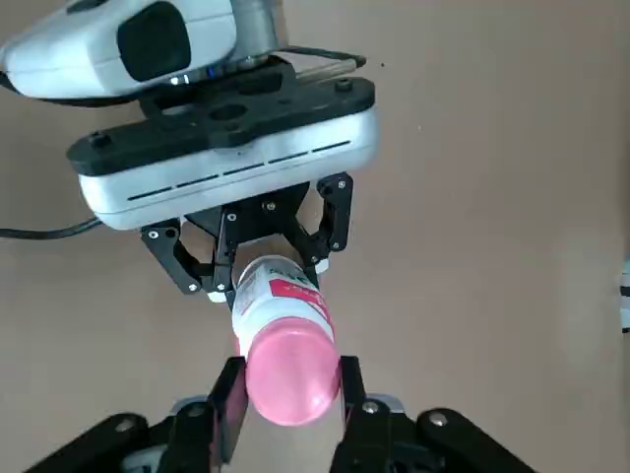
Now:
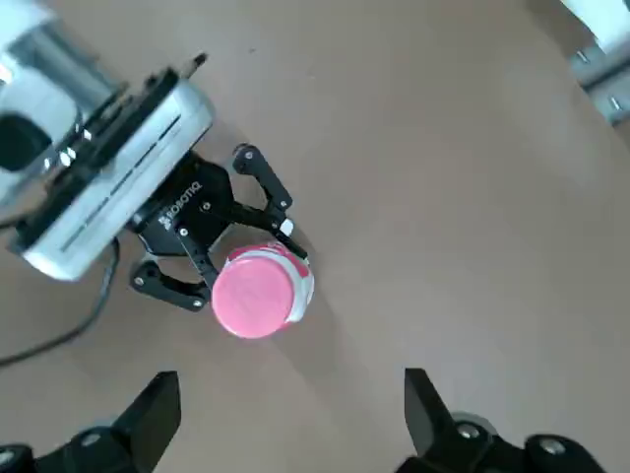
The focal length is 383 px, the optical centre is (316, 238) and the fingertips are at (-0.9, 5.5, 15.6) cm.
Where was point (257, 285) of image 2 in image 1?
[307, 366]
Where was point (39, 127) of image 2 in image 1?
[188, 43]
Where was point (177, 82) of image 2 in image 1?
[371, 107]
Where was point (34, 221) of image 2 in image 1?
[125, 150]
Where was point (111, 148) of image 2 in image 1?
[263, 130]
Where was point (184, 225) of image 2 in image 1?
[237, 211]
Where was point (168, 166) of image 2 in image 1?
[299, 179]
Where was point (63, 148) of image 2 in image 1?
[184, 74]
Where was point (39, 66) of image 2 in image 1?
out of view
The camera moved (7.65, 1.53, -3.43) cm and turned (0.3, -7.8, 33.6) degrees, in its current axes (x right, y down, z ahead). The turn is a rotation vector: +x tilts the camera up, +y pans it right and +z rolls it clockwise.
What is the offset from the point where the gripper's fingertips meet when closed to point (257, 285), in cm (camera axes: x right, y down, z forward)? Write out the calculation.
Match in image 1: (307, 366)
Lens distortion: small
Without the rotation = (307, 366) rotated by (-0.3, 7.8, -33.6) degrees = (431, 339)
Shift in x = 431 - 257 = 174 px
Pixels from centre = 431 - 316 = 115 px
Depth = (focal length * move right - pixels from centre * move ahead) / shift = (383 * 7.65 - 115 * (-3.43)) / 174 = (2929.95 - (-394.45)) / 174 = 3324.4 / 174 = 19.1 cm
Right of the camera = (x - centre x) * depth / focal length = (257 - 316) * 19.1 / 383 = -2.9 cm
Down from the camera = (y - centre y) * depth / focal length = (285 - 238) * 19.1 / 383 = 2.3 cm
Offset = (right, down, depth) - fingertips = (-2.9, 2.3, 19.1) - (-0.9, 5.5, 15.6) = (-2.0, -3.2, 3.5) cm
Is that point where the fingertips would close? no
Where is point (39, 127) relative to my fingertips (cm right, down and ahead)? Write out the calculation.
Match in image 1: (188, 43)
Lens distortion: small
Without the rotation = (188, 43) rotated by (-0.3, 7.8, -33.6) degrees = (161, 139)
Shift in x = 161 - 39 = 122 px
Pixels from centre = 161 - 316 = -155 px
Depth = (focal length * move right - pixels from centre * move ahead) / shift = (383 * 7.65 - (-155) * (-3.43)) / 122 = (2929.95 - 531.65) / 122 = 2398.3 / 122 = 19.7 cm
Right of the camera ≈ -14.4 cm
Down from the camera ≈ -5.8 cm
Offset = (right, down, depth) - fingertips = (-14.4, -5.8, 19.7) - (-0.9, 5.5, 15.6) = (-13.5, -11.3, 4.1) cm
Is that point where the fingertips would close? no
